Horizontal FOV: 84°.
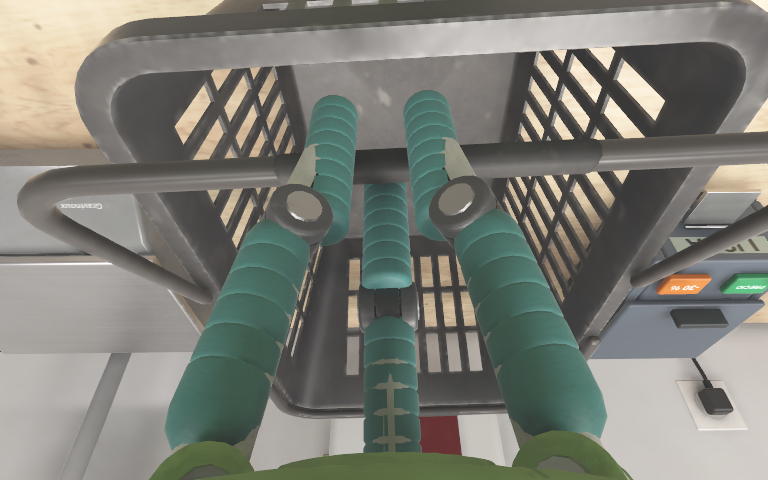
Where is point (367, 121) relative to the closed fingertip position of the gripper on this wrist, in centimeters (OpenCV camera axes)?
(-1.7, -10.1, 32.7)

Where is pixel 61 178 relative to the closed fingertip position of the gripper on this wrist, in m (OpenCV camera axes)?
(-0.097, 0.006, 0.002)

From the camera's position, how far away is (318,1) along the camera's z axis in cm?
22.8

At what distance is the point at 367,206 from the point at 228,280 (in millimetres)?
61

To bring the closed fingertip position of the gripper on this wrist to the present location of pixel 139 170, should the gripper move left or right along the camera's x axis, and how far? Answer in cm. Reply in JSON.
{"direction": "left", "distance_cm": 7.3}

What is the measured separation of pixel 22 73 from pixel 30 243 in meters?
0.18

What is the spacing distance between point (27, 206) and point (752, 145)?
22.3cm

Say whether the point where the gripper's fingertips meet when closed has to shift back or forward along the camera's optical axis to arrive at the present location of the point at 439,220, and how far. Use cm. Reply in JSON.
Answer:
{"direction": "back", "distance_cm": 4.0}

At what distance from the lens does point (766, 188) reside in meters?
0.54

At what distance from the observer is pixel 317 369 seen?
502 millimetres

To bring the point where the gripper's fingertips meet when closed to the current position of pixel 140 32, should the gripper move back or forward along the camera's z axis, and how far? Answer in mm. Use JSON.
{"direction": "forward", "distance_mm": 36}

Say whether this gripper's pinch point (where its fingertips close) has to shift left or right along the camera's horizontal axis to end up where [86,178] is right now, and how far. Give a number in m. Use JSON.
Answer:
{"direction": "left", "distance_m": 0.089}

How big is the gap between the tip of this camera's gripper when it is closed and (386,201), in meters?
0.01

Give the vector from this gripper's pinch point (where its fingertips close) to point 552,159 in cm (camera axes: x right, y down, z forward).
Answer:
(4.9, 0.2, -0.4)

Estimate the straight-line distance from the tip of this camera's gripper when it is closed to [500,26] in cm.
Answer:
7.6

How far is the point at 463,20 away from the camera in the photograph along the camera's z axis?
0.16 meters

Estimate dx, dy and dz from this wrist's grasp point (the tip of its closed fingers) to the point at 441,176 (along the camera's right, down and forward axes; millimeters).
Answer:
(14, 10, -30)

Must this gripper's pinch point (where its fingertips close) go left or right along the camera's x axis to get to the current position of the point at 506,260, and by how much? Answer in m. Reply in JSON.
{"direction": "right", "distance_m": 0.022}

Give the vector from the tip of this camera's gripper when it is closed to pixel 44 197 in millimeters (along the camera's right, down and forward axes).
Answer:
(-106, 12, 7)

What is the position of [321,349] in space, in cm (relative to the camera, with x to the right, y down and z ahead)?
(-7.5, 13.2, 51.5)
